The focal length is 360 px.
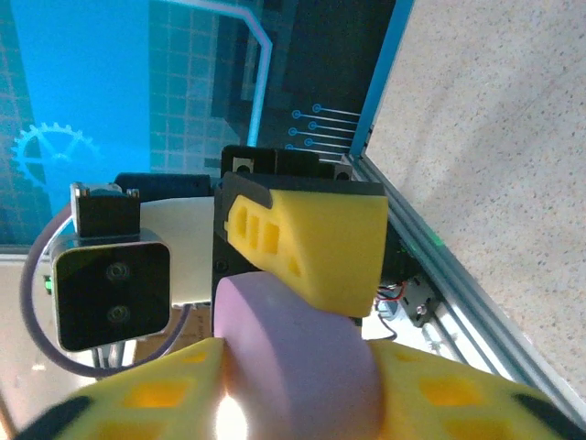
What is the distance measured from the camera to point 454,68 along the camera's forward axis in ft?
1.55

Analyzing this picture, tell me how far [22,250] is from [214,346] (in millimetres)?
878

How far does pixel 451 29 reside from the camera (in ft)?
1.58

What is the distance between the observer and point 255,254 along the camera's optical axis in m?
0.11

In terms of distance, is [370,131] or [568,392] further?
[370,131]

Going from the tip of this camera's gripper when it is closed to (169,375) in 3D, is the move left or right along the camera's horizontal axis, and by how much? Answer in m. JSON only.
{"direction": "left", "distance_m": 0.026}

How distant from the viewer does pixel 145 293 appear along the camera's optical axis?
0.469ft

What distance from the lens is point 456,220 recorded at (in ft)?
1.50

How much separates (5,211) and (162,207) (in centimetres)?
75.4

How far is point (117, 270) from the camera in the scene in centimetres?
13.6

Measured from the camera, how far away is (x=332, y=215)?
95 millimetres

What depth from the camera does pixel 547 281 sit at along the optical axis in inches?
13.30

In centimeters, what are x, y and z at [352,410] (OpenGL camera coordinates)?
(1.2, -3.7, -7.1)

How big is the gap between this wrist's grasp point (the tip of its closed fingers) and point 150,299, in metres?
0.08

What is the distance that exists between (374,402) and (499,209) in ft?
1.27

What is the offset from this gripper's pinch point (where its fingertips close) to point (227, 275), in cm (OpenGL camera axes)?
(-3.1, 1.2, -6.5)

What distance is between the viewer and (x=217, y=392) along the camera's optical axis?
0.07 m

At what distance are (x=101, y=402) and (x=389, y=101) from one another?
64.4cm

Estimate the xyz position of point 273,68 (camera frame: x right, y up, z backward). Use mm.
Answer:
(-39, 288, -663)

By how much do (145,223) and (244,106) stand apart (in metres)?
0.58

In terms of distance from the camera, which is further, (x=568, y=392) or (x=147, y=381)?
(x=568, y=392)

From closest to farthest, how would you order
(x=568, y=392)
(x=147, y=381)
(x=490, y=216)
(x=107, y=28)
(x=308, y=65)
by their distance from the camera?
(x=147, y=381)
(x=568, y=392)
(x=490, y=216)
(x=107, y=28)
(x=308, y=65)

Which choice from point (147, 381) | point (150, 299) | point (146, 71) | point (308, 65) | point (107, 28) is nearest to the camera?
point (147, 381)

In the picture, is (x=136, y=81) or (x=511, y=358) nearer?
(x=511, y=358)

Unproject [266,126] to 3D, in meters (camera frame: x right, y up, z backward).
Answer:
(-0.055, 0.195, -0.724)

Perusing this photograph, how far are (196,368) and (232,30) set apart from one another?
0.66 meters

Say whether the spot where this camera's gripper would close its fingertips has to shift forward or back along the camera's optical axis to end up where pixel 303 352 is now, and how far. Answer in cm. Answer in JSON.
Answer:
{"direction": "back", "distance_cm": 1.9}
